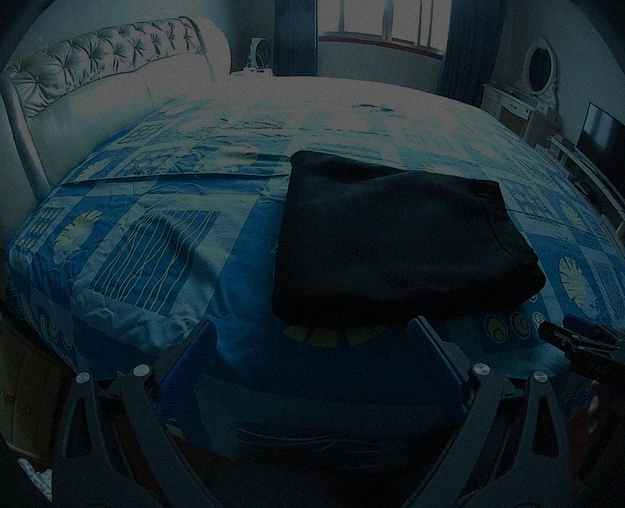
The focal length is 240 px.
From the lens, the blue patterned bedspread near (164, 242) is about 260 millimetres away.
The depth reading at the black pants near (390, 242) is 204 millimetres.
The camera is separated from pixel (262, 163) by 394 millimetres.
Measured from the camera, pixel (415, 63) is 2100 millimetres away.
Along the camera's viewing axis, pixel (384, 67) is 2233 millimetres out.
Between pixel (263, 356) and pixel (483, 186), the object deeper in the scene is pixel (483, 186).
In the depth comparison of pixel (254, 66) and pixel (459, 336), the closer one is pixel (459, 336).
